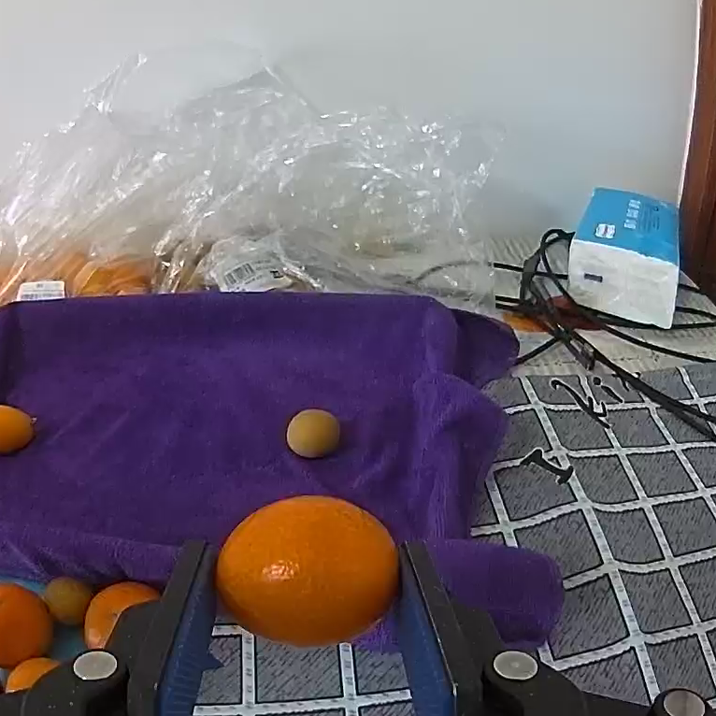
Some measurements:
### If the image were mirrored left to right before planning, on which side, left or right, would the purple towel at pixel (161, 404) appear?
right

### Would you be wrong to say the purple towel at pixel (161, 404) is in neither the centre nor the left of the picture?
yes

